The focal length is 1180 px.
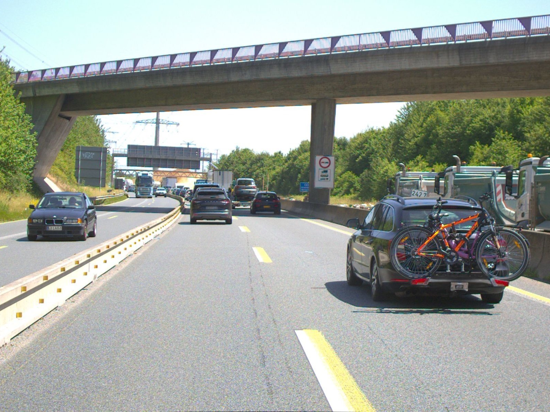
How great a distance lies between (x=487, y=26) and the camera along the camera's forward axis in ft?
193

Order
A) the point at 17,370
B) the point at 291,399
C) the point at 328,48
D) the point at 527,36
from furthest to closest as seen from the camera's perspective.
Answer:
the point at 328,48 → the point at 527,36 → the point at 17,370 → the point at 291,399

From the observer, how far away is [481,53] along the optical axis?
59.1 metres

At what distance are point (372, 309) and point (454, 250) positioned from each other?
147 centimetres

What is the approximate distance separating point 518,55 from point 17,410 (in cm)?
5183

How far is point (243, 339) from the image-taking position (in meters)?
12.1

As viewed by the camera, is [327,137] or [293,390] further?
[327,137]

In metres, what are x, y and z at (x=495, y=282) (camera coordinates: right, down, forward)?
(2.61, 0.90, 13.99)

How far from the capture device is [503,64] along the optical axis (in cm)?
6206

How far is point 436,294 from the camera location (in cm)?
1441

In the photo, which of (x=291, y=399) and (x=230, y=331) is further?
(x=230, y=331)

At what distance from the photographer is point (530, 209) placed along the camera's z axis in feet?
112

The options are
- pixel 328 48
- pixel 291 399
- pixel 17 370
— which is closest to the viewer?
pixel 291 399

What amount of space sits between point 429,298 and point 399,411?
6.58m

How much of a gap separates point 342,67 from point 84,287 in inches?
2062

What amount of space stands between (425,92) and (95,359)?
58244mm

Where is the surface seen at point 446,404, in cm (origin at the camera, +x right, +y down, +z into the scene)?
(123, 142, 851)

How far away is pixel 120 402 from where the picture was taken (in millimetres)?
8292

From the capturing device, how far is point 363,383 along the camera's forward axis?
9.25 m

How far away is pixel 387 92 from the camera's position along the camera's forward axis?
69685 mm

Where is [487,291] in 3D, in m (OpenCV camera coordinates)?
(2.53, 1.02, 14.12)

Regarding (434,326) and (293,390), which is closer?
(293,390)

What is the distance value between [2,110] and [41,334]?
190ft
